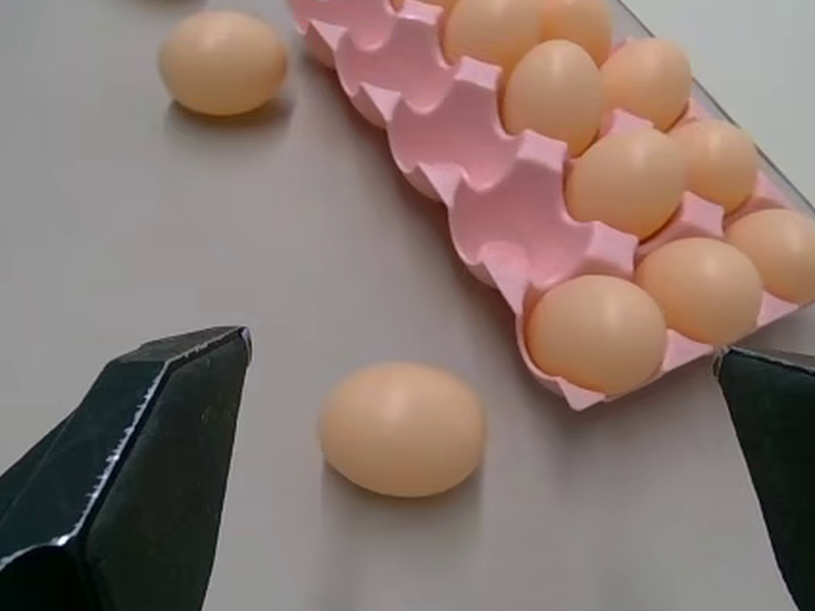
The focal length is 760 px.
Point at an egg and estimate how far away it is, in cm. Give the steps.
Pixel: (402, 423)
Edges: (318, 430), (485, 430)
Size in the image = 485 - 318 = 167 px
True size: about 4.7 cm
Distance = focal length * true size / size in the image = 760 * 4.7 / 167 = 21.4 cm
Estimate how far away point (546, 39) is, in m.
0.312
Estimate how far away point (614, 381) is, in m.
0.226
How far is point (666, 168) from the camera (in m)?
0.267
